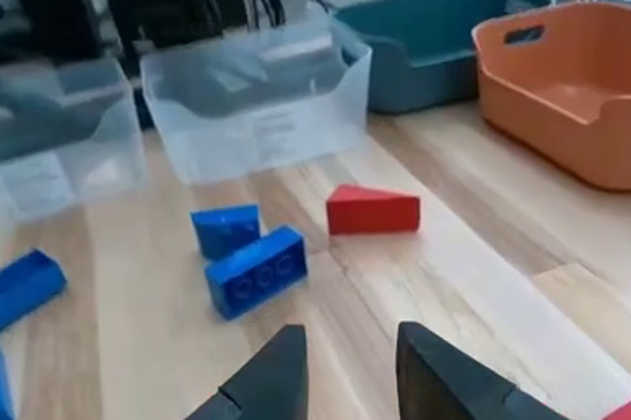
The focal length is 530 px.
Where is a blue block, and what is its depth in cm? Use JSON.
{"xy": [265, 266], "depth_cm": 33.2}
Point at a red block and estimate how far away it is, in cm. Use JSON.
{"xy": [363, 209], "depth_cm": 37.2}
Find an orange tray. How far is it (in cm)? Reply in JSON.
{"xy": [623, 62], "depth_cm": 47.9}
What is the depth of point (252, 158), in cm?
46.5
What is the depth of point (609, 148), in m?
0.366
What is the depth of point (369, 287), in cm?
34.0
